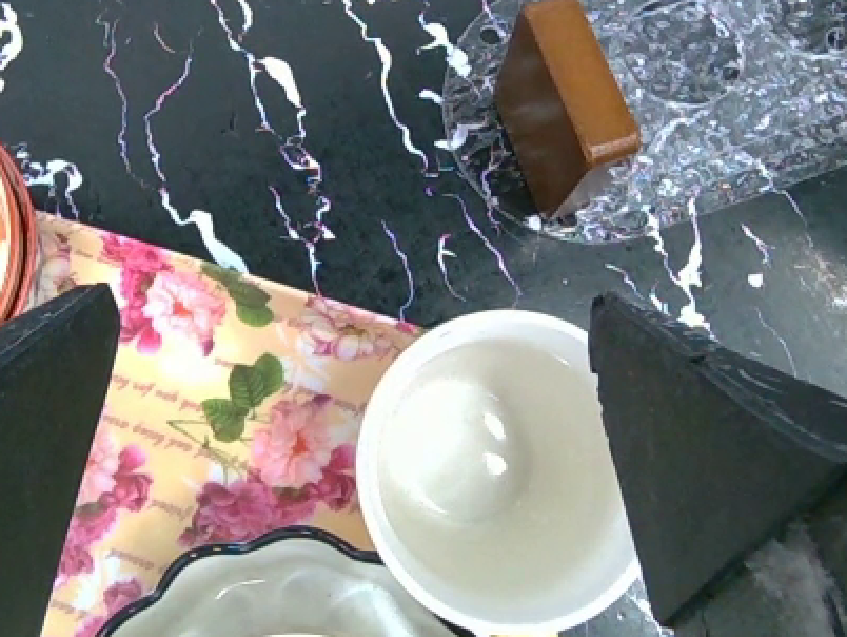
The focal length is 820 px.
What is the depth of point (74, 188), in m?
0.342
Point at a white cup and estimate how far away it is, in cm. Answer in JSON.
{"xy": [494, 513], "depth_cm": 27.5}
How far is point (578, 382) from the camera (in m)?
0.234
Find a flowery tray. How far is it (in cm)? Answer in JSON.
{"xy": [245, 376], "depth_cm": 31.8}
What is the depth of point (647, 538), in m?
0.121
